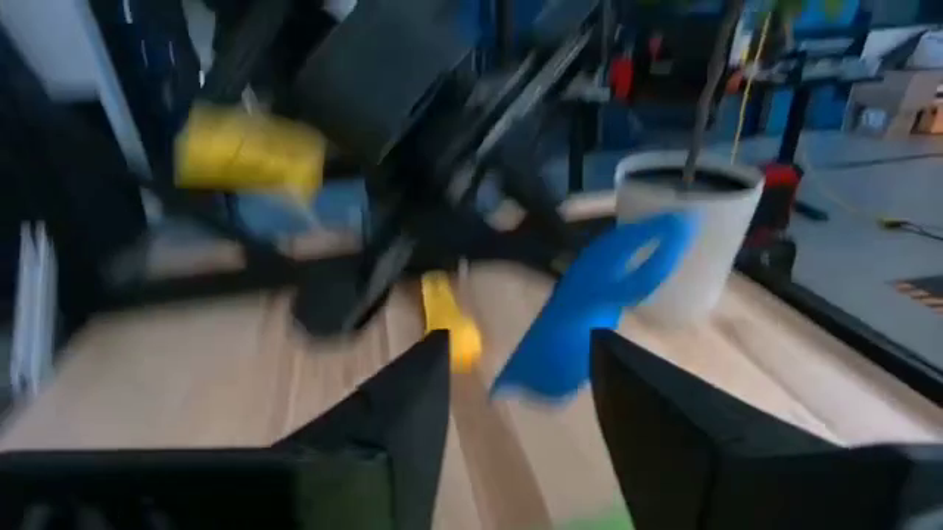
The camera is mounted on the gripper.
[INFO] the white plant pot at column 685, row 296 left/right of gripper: right
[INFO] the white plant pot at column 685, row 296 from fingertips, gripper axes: 18.3 cm right, 13.2 cm down and 31.9 cm forward
